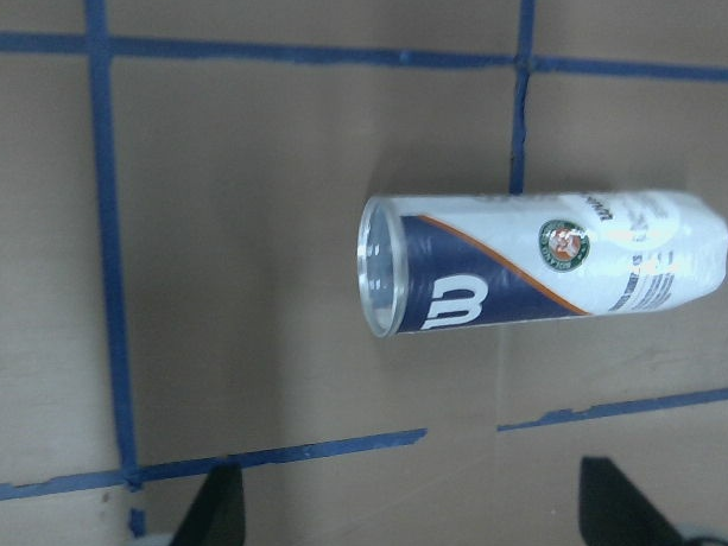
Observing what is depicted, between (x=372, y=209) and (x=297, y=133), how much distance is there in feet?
0.20

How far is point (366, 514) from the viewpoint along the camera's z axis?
371 millimetres

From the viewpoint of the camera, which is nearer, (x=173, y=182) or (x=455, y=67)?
(x=173, y=182)

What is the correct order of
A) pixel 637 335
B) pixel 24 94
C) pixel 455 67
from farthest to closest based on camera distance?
1. pixel 637 335
2. pixel 455 67
3. pixel 24 94

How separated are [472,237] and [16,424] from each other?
270 mm

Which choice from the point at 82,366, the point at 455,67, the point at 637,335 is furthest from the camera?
the point at 637,335

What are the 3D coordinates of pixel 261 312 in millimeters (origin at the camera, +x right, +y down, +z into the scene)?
(-61, 24, 329)

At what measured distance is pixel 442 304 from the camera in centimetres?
27.7

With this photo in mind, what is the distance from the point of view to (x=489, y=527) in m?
0.40

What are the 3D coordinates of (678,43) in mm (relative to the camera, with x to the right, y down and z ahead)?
(212, -155, 368)

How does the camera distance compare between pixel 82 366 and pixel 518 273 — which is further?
pixel 82 366

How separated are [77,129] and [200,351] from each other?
138 millimetres

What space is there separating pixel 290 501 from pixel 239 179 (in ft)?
0.68

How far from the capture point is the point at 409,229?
271mm

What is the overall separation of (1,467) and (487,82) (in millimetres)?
361

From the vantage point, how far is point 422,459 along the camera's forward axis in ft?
1.23

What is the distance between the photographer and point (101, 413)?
1.036 ft

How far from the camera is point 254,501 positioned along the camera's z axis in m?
0.35

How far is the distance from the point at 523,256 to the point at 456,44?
0.460ft

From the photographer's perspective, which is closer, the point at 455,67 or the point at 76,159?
the point at 76,159

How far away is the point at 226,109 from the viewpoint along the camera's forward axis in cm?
30.5

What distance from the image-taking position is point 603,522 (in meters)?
0.13

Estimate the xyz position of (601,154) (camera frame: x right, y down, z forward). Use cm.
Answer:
(16.0, -7.9, 36.8)
